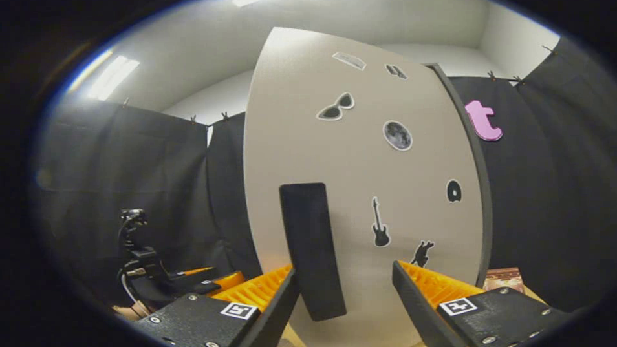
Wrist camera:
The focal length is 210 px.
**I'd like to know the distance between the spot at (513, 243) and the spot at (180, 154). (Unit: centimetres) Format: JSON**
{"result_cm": 180.4}

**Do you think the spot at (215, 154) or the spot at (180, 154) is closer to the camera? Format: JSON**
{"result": "spot at (180, 154)"}

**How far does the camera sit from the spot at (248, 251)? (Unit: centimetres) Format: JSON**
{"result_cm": 108.4}

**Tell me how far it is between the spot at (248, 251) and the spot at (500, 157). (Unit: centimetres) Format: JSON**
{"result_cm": 146.3}

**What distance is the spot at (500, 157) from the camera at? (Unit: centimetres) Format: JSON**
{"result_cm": 65.2}

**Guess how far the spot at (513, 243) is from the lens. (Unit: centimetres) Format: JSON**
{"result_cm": 55.1}

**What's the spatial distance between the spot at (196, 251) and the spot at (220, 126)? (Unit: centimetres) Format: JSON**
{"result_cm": 82.2}

